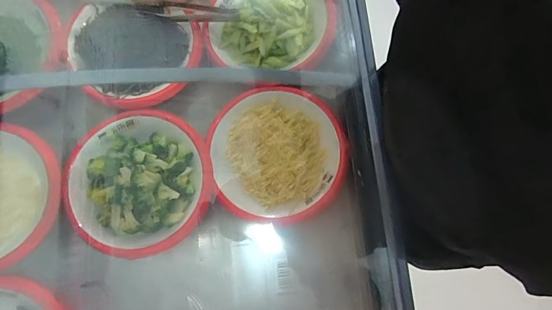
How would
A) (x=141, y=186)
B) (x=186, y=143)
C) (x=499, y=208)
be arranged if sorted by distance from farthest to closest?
1. (x=186, y=143)
2. (x=141, y=186)
3. (x=499, y=208)

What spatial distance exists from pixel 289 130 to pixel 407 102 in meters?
0.378

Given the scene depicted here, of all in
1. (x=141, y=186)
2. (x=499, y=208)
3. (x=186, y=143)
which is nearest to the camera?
(x=499, y=208)

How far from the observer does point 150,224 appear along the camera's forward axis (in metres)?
0.675

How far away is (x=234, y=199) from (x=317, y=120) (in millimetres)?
248

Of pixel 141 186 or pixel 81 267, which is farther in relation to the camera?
pixel 81 267

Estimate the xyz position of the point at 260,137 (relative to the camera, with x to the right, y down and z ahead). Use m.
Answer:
(-0.034, -0.037, 0.713)

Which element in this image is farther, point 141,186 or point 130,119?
point 130,119

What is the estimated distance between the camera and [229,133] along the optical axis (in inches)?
28.84

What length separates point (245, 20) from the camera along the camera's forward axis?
75.2 cm

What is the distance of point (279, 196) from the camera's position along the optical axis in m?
0.695

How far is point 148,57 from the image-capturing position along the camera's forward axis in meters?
0.737

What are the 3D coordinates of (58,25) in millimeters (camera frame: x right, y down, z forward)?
(-496, -297, 776)

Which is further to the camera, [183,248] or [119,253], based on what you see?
[183,248]

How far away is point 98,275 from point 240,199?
1.123ft

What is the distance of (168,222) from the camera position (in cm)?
68.0

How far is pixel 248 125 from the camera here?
0.719 meters

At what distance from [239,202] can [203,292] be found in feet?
0.696

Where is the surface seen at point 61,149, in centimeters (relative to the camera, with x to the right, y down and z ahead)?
(-50.5, -1.2, 80.2)

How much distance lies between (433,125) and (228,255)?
1.774 ft

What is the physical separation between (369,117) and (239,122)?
293mm

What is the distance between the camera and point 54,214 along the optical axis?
709 millimetres

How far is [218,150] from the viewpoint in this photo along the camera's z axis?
29.13 inches
